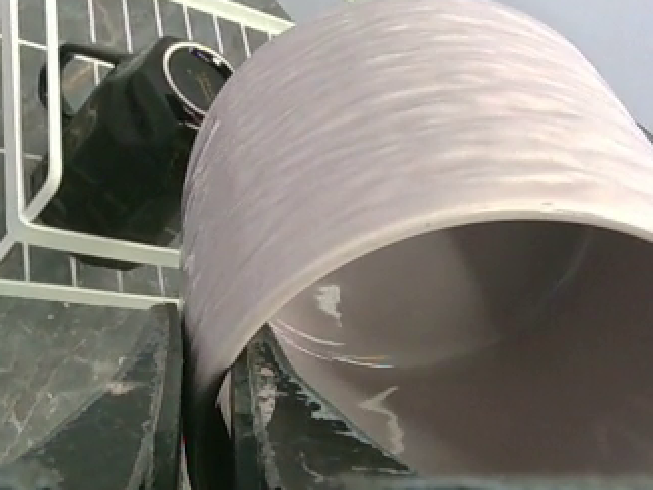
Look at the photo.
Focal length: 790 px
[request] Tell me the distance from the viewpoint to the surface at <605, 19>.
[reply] Estimated at 67.3 cm.
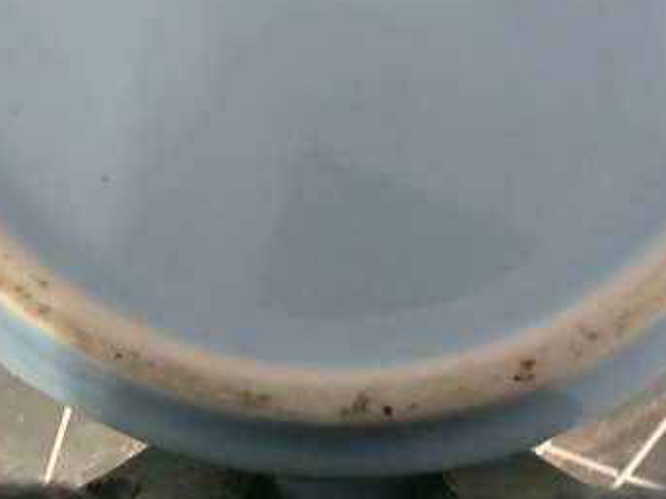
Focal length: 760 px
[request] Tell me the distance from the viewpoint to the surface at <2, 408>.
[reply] Estimated at 28.2 cm.
